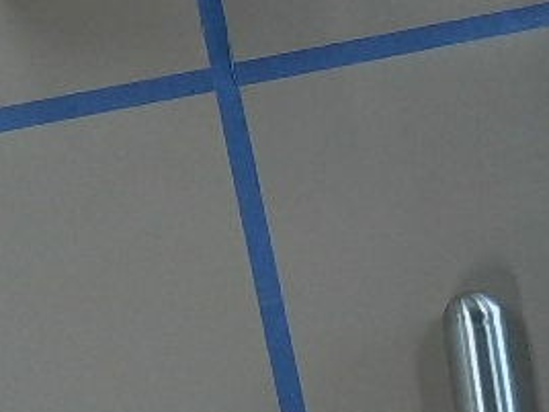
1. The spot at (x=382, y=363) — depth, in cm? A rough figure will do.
38 cm
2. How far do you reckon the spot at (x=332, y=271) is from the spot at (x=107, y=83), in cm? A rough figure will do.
12 cm
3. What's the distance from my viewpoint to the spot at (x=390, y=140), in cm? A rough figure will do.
39 cm
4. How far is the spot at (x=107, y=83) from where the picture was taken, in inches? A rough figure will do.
15 in
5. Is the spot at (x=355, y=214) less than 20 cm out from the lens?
No
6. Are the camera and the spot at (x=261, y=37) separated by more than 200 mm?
Yes
